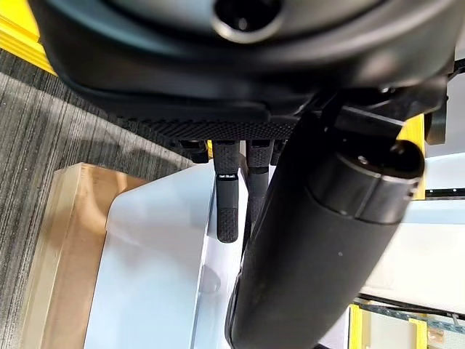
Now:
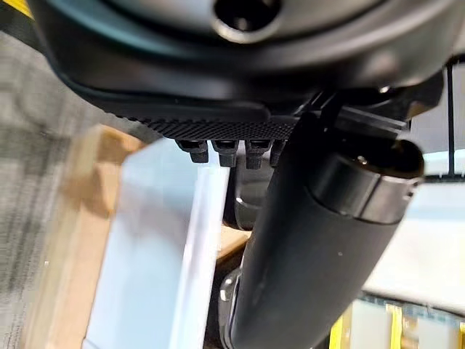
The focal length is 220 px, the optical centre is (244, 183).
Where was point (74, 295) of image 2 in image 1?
out of view
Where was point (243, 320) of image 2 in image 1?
on the gripper
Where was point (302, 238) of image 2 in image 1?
on the gripper
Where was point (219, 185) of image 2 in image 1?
hidden
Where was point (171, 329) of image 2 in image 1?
out of view
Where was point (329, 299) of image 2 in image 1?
on the gripper
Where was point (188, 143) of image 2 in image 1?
on the gripper
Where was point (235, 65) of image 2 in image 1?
on the gripper
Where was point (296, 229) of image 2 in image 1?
on the gripper
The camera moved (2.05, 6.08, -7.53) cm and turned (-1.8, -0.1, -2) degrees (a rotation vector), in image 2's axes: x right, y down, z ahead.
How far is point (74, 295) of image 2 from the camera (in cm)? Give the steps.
Match in image 1: out of view, so can't triangulate
Depth by eye ≈ 41.0 cm
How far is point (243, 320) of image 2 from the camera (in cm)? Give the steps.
Match in image 1: it moves with the camera, so can't triangulate
Depth by eye ≈ 8.2 cm
